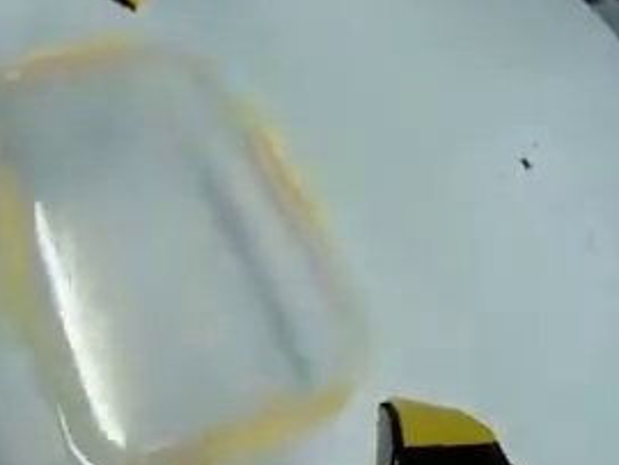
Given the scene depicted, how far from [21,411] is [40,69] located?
21.6 centimetres

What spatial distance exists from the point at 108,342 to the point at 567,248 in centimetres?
33.6

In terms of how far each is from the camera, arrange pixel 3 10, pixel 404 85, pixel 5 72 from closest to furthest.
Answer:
pixel 5 72 → pixel 3 10 → pixel 404 85

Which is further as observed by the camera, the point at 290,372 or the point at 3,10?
the point at 3,10

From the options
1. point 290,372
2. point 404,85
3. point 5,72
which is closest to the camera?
point 290,372

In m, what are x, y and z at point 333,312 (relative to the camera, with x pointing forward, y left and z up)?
(0.253, -0.014, -0.041)

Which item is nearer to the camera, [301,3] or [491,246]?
[491,246]

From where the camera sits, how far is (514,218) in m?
0.34

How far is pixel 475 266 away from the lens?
30.5 centimetres

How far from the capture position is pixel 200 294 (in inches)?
9.12

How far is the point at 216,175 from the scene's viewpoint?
27.0cm

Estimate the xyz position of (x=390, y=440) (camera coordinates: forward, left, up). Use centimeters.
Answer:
(10.2, -2.1, -4.6)

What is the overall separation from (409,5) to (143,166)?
1.155 ft

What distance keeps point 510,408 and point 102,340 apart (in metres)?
0.23

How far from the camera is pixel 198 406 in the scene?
0.20 m

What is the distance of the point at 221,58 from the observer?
324 millimetres

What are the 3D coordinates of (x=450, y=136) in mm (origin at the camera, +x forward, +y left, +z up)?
(365, -113, 70)

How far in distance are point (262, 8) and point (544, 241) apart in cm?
29.4

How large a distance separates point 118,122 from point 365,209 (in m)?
0.16

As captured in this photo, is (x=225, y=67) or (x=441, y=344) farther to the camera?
(x=225, y=67)

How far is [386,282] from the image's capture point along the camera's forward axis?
274 mm

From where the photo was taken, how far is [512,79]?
0.46m

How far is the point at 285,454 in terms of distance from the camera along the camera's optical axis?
208mm
